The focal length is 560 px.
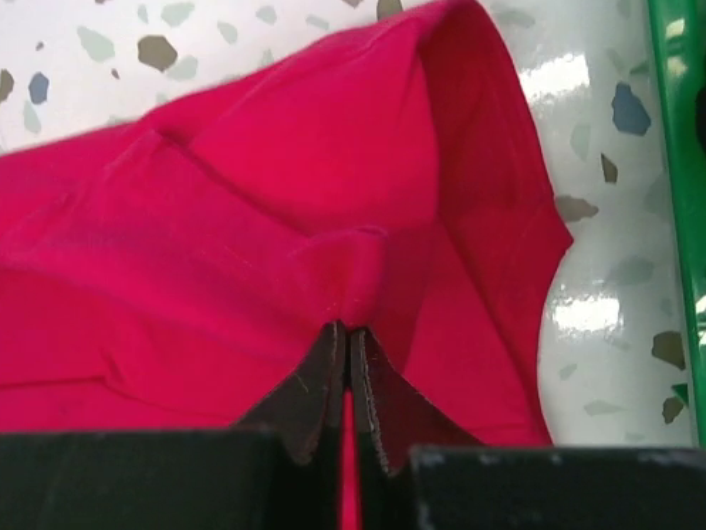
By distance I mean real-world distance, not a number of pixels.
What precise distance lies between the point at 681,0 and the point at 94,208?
0.242 metres

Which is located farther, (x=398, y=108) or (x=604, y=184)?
(x=604, y=184)

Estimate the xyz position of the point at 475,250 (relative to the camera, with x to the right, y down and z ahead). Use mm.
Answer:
(51, -6, 236)

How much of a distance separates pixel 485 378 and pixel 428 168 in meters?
0.098

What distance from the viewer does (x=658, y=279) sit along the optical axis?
0.225m

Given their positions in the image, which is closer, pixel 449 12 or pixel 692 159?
pixel 692 159

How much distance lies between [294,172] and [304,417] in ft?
0.491

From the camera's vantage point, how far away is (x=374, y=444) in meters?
0.072

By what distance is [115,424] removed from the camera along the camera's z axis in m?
0.295

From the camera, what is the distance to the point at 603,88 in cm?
21.8

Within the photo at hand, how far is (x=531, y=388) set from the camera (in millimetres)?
243

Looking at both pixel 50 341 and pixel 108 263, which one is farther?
pixel 50 341

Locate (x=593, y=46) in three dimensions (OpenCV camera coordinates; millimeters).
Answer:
(93, -85, 216)

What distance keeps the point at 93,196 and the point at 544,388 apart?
22.4 centimetres

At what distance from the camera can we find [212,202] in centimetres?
23.5

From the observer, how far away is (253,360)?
266 mm

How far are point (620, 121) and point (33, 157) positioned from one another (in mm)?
277

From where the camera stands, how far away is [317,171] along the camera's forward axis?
217 mm

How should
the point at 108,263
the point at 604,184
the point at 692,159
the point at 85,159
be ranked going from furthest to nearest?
the point at 85,159 > the point at 108,263 > the point at 604,184 > the point at 692,159

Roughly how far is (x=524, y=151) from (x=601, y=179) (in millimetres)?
33

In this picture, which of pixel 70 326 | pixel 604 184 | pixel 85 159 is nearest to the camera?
pixel 604 184

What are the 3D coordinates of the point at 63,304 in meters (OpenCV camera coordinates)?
(-0.153, 0.021, 0.294)

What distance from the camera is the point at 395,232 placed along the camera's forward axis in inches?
8.03
